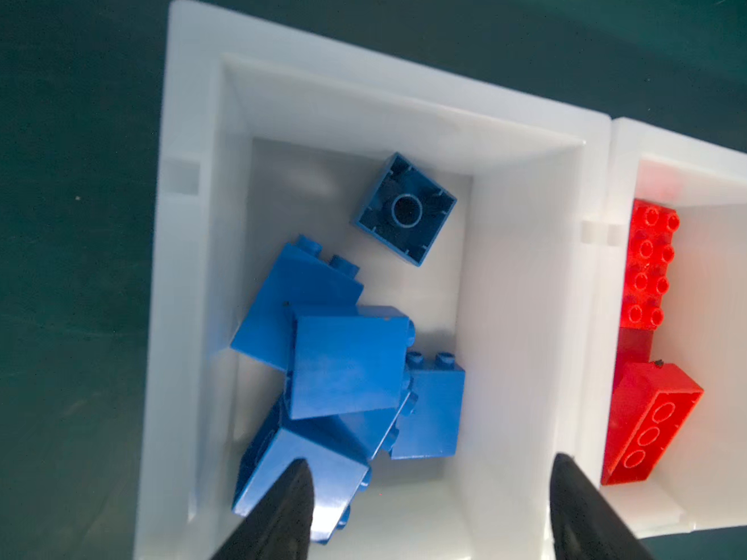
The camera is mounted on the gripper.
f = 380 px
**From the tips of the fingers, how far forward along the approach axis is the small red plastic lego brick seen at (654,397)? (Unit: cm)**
7.2 centimeters.

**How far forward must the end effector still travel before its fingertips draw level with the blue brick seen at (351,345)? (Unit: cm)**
4.1 centimeters.

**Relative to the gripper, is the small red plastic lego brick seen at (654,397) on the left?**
No.

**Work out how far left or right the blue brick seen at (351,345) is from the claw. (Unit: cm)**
2.6 centimeters left.

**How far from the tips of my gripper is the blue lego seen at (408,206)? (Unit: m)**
0.091 meters.

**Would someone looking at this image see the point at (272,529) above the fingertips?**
No.

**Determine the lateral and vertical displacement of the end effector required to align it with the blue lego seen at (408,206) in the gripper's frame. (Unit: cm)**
0.8 centimeters left / 2.9 centimeters up.

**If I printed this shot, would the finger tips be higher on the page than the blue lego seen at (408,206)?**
No.

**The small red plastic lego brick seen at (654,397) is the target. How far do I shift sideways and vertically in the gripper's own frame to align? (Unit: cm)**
11.0 centimeters right / 5.9 centimeters down.

